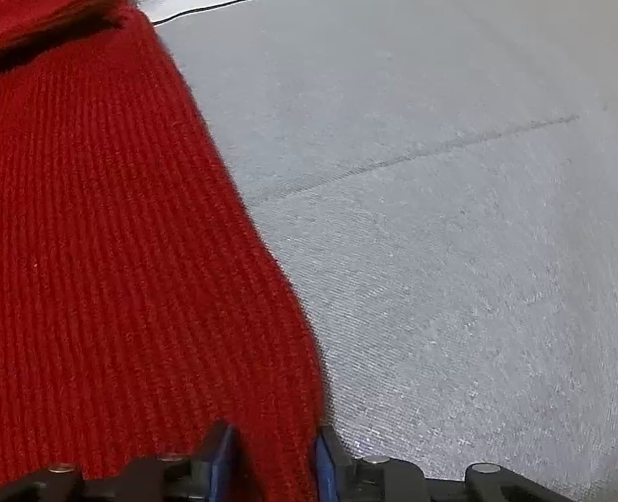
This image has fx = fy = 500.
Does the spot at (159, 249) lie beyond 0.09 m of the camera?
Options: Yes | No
Yes
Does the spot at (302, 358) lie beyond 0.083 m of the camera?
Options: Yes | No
Yes
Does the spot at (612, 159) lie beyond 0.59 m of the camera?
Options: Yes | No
No
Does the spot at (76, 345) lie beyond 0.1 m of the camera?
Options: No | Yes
Yes
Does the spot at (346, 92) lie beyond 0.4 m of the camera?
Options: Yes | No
No
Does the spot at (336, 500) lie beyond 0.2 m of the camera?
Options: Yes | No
No
